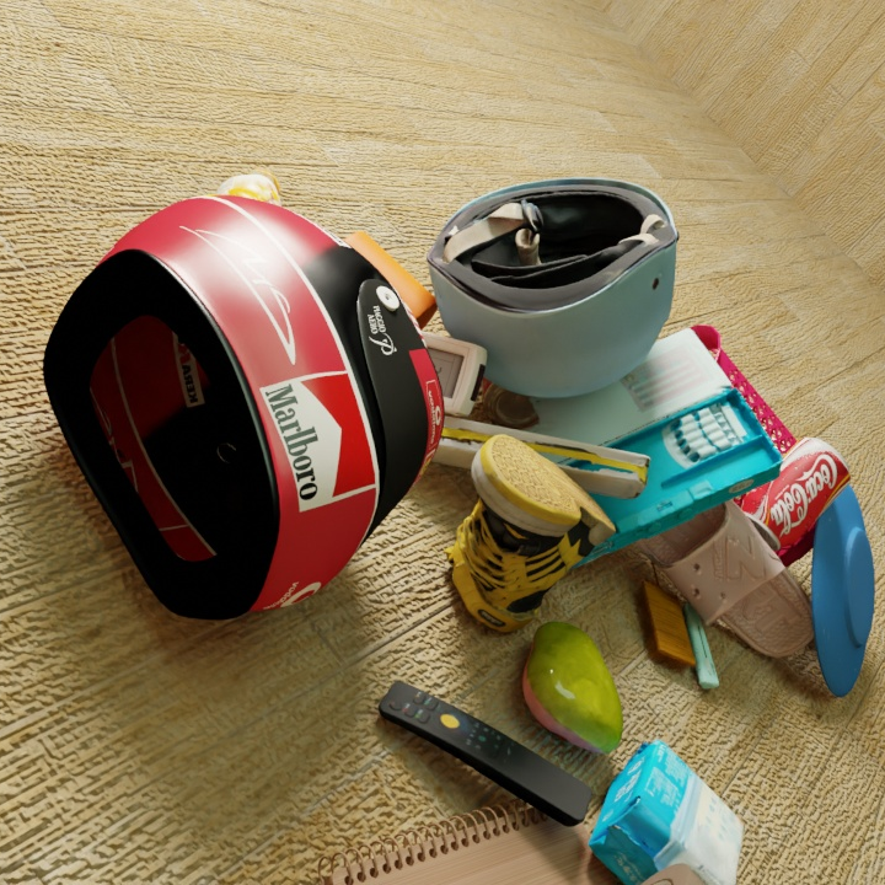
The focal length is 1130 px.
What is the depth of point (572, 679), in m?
0.826
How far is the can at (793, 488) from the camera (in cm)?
108.7
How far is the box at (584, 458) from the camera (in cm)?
94.9
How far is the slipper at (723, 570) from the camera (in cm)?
105.6
